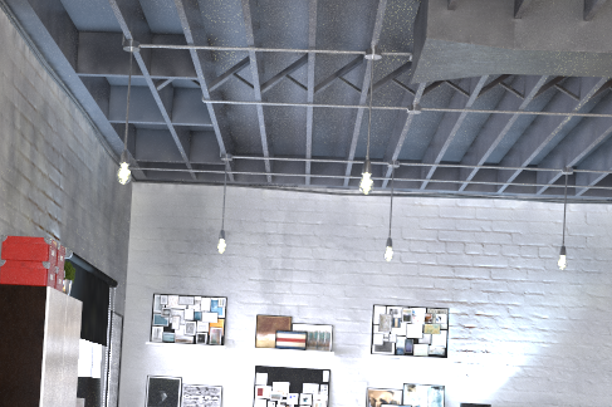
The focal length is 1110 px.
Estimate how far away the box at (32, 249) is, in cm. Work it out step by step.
Edges: (2, 247), (57, 250)
Actual size ~ 29.6 cm
Size in pixels = sqrt((57 - 2)**2 + (250 - 247)**2) = 55 px
Depth = focal length * actual size / size in pixels = 1110 * 29.6 / 55 = 597.4 cm
